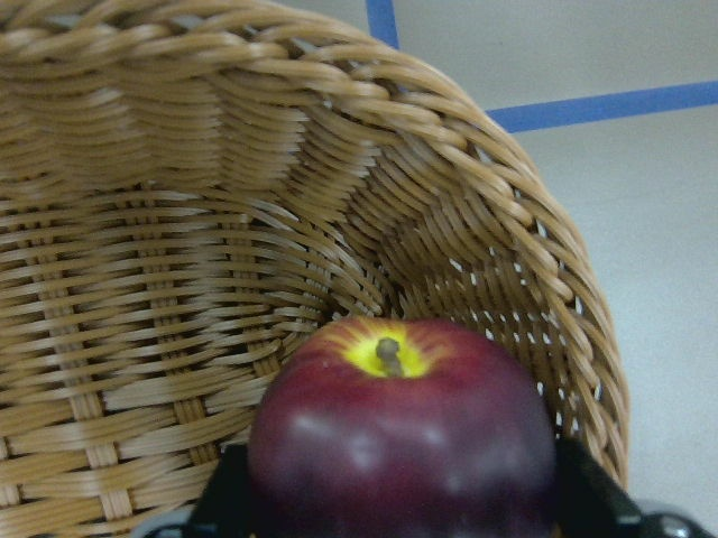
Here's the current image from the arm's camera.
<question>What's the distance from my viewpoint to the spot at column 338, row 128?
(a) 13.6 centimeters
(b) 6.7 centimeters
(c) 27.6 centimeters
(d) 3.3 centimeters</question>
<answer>(a) 13.6 centimeters</answer>
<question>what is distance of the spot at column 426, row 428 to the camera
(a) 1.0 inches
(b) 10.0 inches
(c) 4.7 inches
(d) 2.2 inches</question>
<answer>(c) 4.7 inches</answer>
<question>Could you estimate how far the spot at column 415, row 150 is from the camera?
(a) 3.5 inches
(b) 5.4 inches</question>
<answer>(b) 5.4 inches</answer>
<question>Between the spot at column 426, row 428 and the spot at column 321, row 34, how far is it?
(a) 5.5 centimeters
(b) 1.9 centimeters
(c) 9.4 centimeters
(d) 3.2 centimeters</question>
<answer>(c) 9.4 centimeters</answer>
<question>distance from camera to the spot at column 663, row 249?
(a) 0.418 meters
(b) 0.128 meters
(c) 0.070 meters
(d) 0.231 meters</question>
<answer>(d) 0.231 meters</answer>
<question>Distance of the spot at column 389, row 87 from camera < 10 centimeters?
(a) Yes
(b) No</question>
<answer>(b) No</answer>
